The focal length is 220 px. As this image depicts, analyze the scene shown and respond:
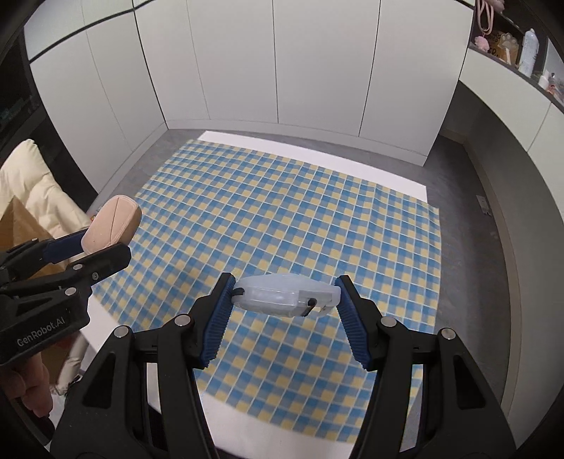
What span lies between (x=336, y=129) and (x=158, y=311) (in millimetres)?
1171

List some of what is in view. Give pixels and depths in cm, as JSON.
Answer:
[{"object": "cloth", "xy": [282, 197], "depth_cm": 37.1}, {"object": "white table", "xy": [317, 157], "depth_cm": 43.0}, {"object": "translucent white plastic case", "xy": [282, 293], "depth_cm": 9.7}]

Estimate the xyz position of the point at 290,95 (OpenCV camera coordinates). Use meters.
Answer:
(0.040, -0.673, 1.013)

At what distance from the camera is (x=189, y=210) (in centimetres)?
36.0

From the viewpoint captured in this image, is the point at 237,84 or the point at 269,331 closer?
the point at 269,331

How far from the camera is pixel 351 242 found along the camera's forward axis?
317 mm

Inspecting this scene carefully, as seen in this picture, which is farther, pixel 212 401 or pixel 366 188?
pixel 366 188

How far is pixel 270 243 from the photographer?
12.63 inches

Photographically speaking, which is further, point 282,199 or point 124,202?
point 282,199

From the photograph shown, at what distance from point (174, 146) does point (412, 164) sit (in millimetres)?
1521

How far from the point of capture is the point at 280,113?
1122 mm

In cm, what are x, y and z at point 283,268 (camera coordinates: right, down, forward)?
(0.1, 6.4, 29.8)

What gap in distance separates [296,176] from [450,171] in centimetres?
132.2

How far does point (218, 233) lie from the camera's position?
0.332 metres

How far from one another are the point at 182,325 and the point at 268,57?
115.7 centimetres

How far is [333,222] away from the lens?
0.338m

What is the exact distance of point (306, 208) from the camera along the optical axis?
0.356 m

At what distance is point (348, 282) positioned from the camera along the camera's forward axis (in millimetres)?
108
